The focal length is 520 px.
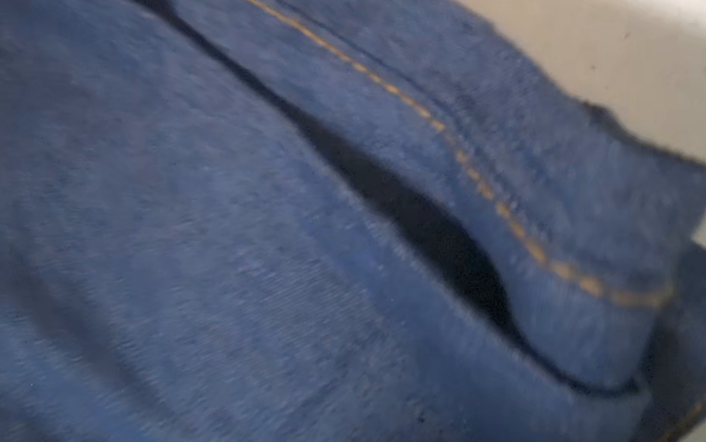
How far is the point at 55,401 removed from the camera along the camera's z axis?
0.481 ft

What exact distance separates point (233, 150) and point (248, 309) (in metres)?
0.04

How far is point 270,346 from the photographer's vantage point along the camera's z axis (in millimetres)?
124

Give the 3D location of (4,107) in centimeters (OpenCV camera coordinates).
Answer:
(-11.8, -3.6, 20.1)

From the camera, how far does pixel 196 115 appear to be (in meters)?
0.15

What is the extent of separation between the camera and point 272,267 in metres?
0.13

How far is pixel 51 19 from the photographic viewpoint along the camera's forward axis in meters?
0.19

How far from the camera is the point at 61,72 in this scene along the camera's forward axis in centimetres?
18.9

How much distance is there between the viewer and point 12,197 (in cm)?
18.2

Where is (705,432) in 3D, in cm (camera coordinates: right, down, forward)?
(7.6, 4.3, 10.1)

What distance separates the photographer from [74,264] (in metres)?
0.16

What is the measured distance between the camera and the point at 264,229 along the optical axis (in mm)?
131

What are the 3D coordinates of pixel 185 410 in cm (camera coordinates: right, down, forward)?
(-3.9, 4.3, 12.9)
